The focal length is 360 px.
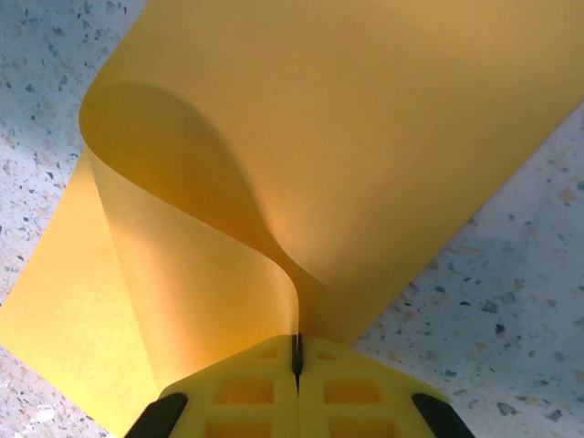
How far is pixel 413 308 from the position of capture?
8.7 centimetres

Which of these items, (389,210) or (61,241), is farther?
(61,241)

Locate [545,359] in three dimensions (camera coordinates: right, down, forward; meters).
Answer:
(0.057, 0.031, 0.080)

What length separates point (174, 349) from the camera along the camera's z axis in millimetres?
110

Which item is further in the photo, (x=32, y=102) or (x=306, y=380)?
(x=32, y=102)

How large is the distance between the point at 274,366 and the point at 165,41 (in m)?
0.084

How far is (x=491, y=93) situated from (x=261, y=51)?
5.1cm

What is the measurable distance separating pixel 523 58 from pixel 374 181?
3.7 cm

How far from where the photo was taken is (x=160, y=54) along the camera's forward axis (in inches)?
3.64

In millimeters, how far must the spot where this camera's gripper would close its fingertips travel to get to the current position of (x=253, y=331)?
15

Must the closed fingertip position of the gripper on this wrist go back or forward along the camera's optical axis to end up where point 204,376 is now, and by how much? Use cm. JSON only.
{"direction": "back", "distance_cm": 2.4}

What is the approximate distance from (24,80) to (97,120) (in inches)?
1.24

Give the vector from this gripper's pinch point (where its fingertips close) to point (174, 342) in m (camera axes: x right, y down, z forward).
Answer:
(-0.038, 0.002, 0.016)

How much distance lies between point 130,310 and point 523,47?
4.92 inches

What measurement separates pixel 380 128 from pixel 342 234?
0.026 m

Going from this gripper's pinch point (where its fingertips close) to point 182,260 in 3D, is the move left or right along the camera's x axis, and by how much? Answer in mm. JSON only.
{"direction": "left", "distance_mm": 33}

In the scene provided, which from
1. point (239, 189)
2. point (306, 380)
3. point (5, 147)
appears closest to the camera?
point (306, 380)

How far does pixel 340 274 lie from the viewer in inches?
3.54

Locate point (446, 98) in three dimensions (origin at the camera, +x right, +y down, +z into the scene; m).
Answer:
(0.032, -0.026, 0.075)

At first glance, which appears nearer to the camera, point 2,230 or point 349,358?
point 349,358

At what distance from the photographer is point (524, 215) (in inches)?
2.97

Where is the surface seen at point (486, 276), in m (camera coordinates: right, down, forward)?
(0.044, 0.012, 0.080)

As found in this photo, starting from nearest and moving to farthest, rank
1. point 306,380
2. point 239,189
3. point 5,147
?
point 306,380, point 239,189, point 5,147

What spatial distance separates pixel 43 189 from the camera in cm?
11.7

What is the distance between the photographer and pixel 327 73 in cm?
8.1

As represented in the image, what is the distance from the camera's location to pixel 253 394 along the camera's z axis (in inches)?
2.80

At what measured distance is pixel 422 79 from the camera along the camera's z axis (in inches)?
2.96
